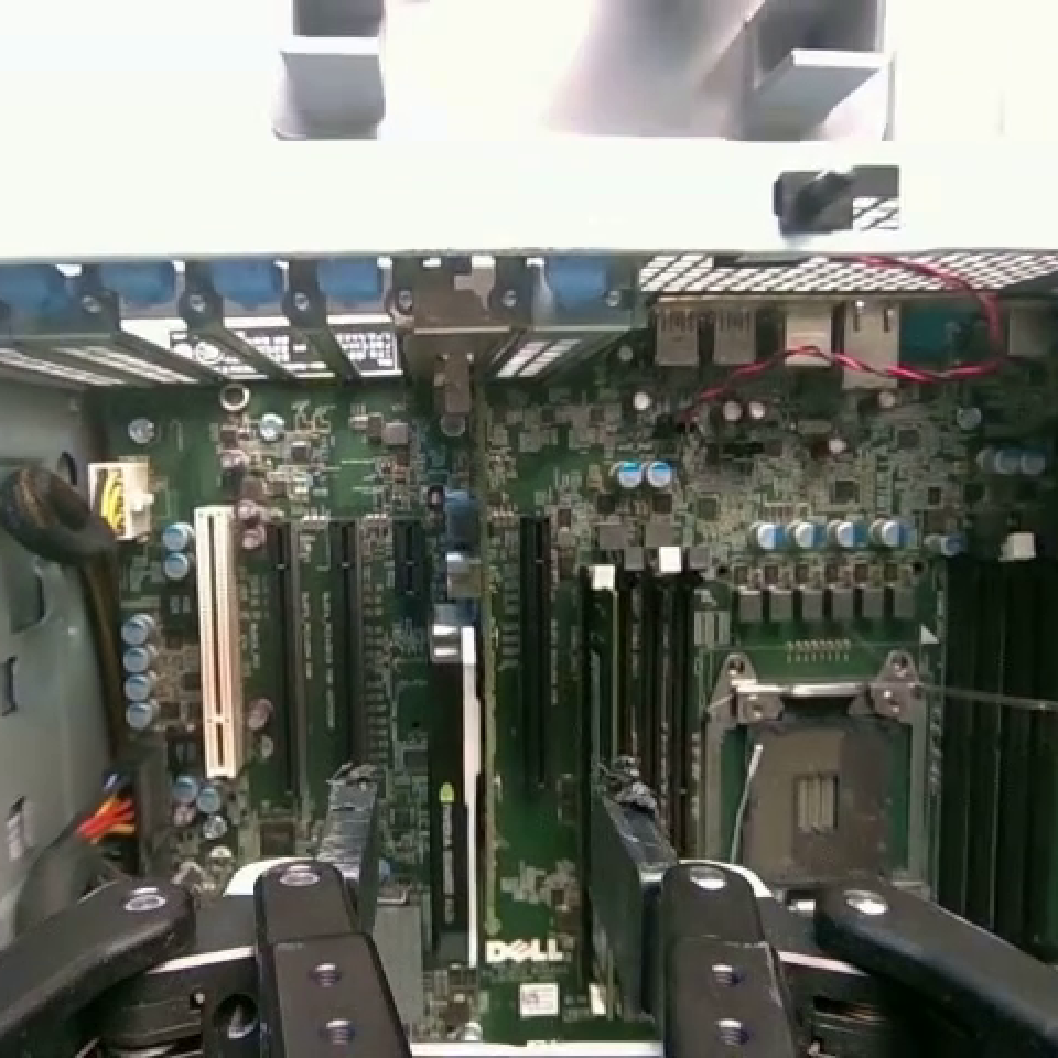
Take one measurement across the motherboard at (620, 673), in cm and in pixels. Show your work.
Physical span ≈ 29.6 cm
Edges: (161, 742), (1039, 611)
Apparent span = sqrt((1039 - 161)^2 + (742 - 611)^2) = 888 px
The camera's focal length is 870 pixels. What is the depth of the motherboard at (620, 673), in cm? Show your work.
Distance from the camera = focal length * physical span / apparent span = 870 * 29.6 / 888 = 29.0 cm
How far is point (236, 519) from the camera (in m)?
0.278
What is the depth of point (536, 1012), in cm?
29.8
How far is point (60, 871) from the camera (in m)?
0.229
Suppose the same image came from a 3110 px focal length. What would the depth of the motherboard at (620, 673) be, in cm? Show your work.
Distance from the camera = focal length * physical span / apparent span = 3110 * 29.6 / 888 = 103.7 cm
